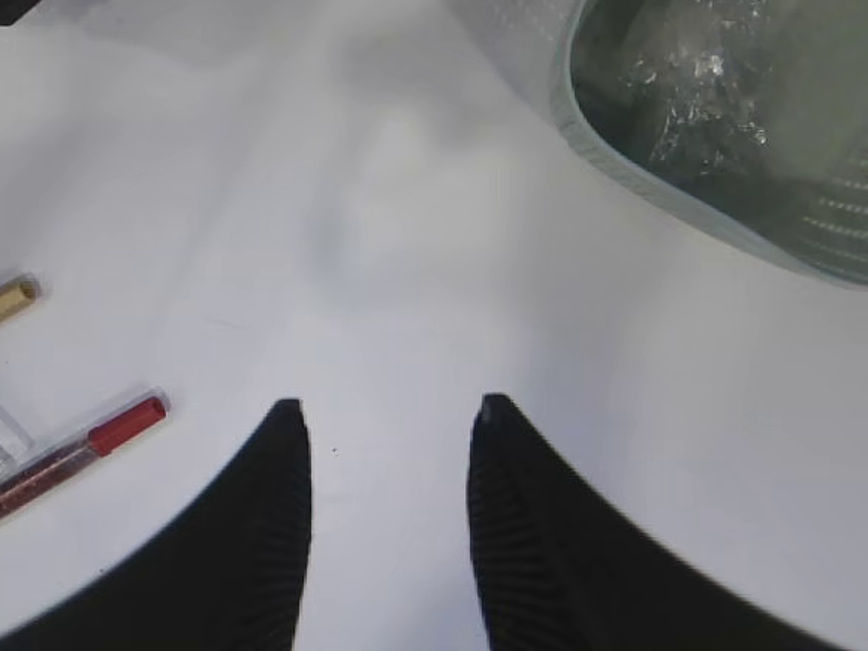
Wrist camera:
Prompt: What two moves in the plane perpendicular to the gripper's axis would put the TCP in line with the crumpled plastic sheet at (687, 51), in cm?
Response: Right 12 cm and up 3 cm.

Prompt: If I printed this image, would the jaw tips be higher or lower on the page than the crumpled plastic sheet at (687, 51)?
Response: Lower.

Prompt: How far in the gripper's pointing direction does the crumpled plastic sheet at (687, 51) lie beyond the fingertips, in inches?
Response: 8 in.

